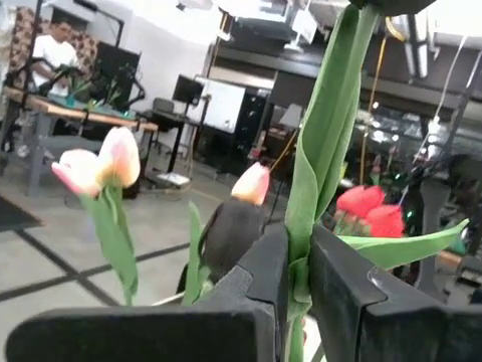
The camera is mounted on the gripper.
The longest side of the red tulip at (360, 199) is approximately 6.6 centimetres.
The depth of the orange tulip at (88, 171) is 27.2 centimetres.
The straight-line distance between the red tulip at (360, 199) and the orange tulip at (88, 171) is 31.4 centimetres.
